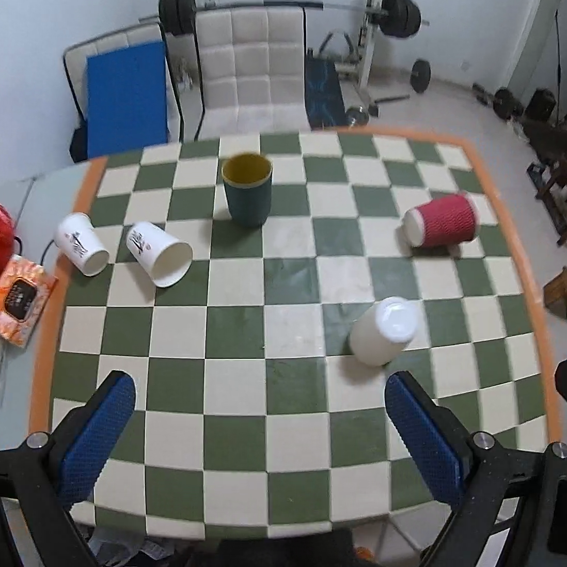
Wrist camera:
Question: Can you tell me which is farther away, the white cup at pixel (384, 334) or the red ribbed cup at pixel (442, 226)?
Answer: red ribbed cup

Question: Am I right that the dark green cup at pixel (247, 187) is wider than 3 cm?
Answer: yes

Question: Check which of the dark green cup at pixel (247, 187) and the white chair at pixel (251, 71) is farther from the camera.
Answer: white chair

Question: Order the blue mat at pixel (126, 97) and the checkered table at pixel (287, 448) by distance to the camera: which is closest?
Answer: checkered table

